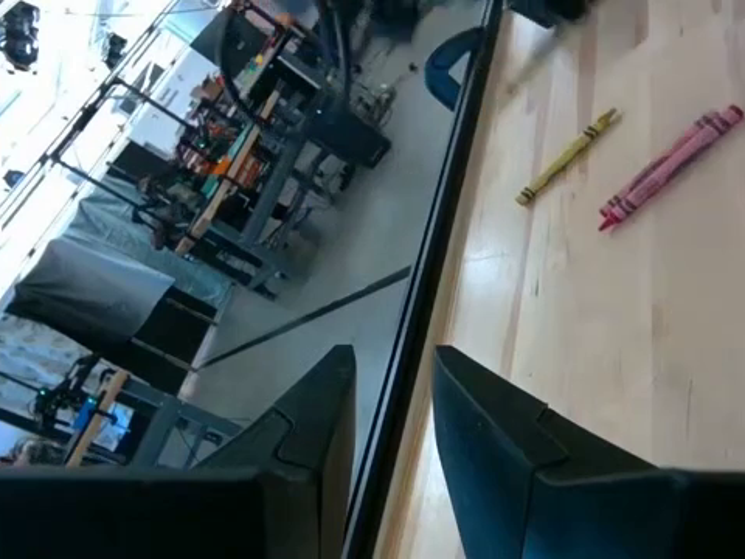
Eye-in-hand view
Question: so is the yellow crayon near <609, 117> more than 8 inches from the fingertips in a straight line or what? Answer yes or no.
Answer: yes

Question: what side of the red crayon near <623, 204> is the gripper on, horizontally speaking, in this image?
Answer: left

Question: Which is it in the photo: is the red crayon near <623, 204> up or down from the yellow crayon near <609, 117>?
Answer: down

